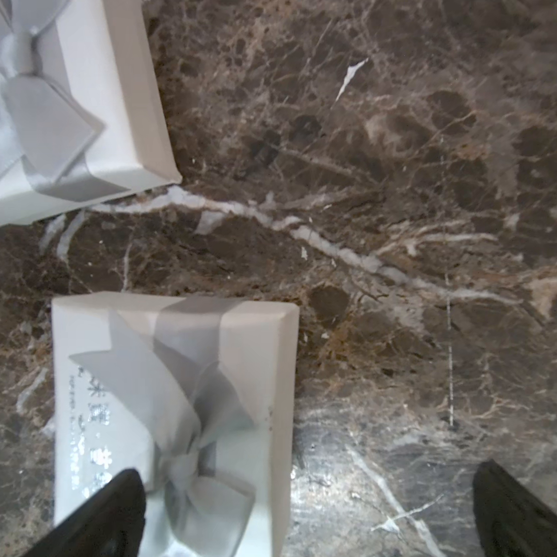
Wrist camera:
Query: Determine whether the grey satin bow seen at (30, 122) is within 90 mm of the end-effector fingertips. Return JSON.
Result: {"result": false}
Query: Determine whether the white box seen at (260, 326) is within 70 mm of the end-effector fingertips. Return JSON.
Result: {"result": true}
